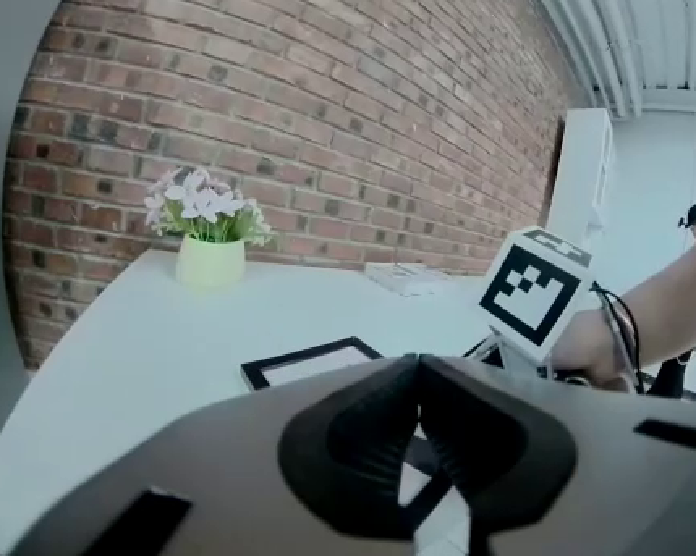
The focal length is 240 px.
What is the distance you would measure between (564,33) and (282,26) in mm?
1953

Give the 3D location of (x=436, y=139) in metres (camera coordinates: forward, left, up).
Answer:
(0.694, -0.282, 0.466)

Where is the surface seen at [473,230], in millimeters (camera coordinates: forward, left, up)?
(929, -531, 196)

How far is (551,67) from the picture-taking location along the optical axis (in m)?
0.785

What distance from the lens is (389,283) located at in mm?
621

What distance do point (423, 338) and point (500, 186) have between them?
0.938m

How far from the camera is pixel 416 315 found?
47.6 cm

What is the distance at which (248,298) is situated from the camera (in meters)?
0.419

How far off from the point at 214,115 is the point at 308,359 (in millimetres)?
536

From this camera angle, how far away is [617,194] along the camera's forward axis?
1277 millimetres

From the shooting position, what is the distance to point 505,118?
0.784 metres

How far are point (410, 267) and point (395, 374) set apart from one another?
2.197 ft

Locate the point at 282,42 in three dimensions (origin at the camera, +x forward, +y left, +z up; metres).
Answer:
(0.431, 0.196, 0.541)

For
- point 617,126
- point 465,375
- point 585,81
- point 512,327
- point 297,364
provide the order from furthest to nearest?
point 617,126 > point 585,81 > point 297,364 > point 512,327 > point 465,375

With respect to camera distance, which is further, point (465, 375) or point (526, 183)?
point (526, 183)

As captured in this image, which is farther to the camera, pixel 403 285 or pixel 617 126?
pixel 617 126

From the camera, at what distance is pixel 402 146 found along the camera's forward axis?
65.8 centimetres

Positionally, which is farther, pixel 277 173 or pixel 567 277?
pixel 277 173

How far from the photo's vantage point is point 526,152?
36.29 inches

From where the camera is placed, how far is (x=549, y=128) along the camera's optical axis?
3.119 ft

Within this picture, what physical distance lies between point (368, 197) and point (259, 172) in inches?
11.90

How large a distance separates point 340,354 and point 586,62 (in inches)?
100.69

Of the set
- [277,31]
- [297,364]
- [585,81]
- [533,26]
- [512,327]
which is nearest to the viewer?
[512,327]
